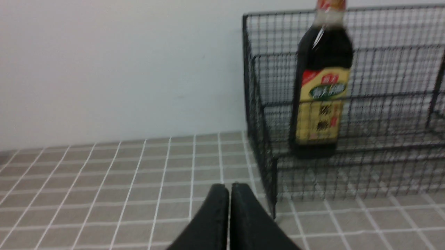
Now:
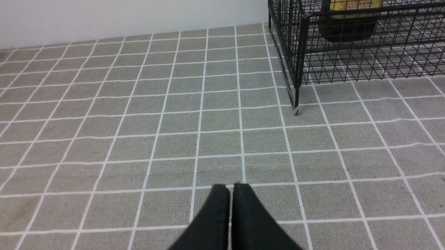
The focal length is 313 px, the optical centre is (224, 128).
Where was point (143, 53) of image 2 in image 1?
[136, 159]
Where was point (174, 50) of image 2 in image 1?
[165, 156]
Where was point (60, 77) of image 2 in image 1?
[59, 182]
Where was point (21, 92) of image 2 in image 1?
[22, 197]
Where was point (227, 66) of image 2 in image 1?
[212, 173]
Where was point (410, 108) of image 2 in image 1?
[372, 219]
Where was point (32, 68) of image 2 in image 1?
[33, 173]
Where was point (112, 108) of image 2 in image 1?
[108, 215]
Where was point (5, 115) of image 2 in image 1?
[6, 221]
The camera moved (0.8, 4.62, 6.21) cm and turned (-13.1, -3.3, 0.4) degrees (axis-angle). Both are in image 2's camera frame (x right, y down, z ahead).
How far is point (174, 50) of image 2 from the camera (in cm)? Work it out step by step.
Match in image 1: (165, 156)
Lens distortion: small
Without the rotation = (165, 156) rotated by (13.1, 3.3, -0.4) degrees = (183, 84)
Parallax in y = 84 − 50 = 34 px
Pixels from centre = 84 − 128 = -44 px
Depth = (focal length × move down − pixels from centre × move ahead) / parallax = (313 × 4.62 − (-44) × 6.21) / 34 = (1446.06 − (-273.24)) / 34 = 1719.3 / 34 = 50.6 cm
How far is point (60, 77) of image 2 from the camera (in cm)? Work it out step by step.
Match in image 1: (59, 182)
Lens distortion: small
Without the rotation = (59, 182) rotated by (13.1, 3.3, -0.4) degrees = (83, 110)
Parallax in y = 110 − 77 = 33 px
Pixels from centre = 110 − 128 = -18 px
Depth = (focal length × move down − pixels from centre × move ahead) / parallax = (313 × 4.62 − (-18) × 6.21) / 33 = (1446.06 − (-111.78)) / 33 = 1557.84 / 33 = 47.2 cm
